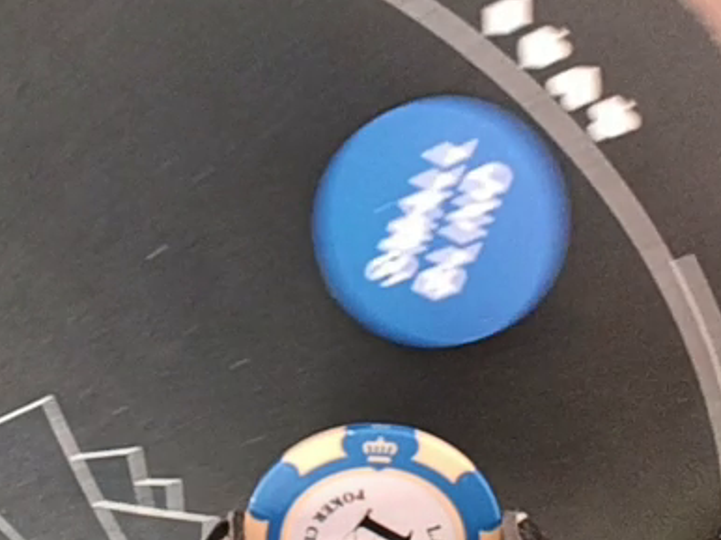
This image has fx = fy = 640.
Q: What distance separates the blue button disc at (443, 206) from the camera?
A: 12.4 cm
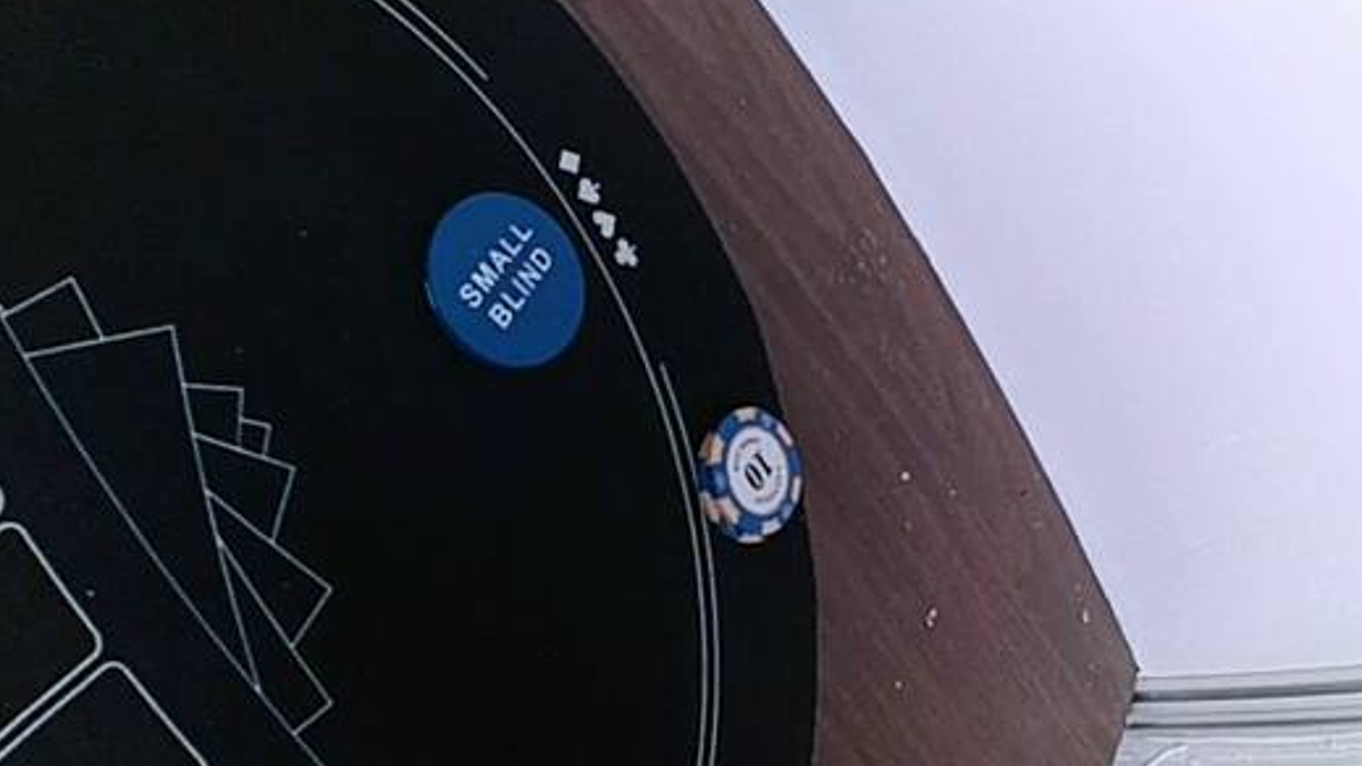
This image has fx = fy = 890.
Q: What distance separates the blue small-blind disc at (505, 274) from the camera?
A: 23.2 cm
